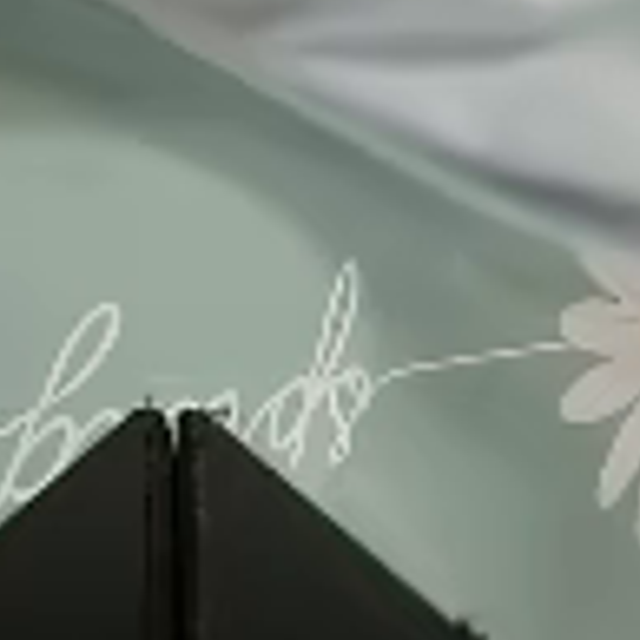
Query: what is distance of point 531,267 to the camera
Result: about 39.5 cm
Query: What's the length of the vector from point 75,227 to point 62,333?
Result: about 2.1 cm
Query: Point 155,300: less than 20 cm from camera? (yes/no)
Result: no
Query: Distance of point 478,254 from the lens?
Result: about 38.2 cm
Query: So how far away from us is point 62,333 in this picture?
Result: about 30.6 cm
Query: Check whether the distance from the camera to point 465,438 exceeds 17 cm. (yes/no)
Result: yes
Query: Could you work out the distance between point 531,267 and point 155,300?
Result: about 11.4 cm
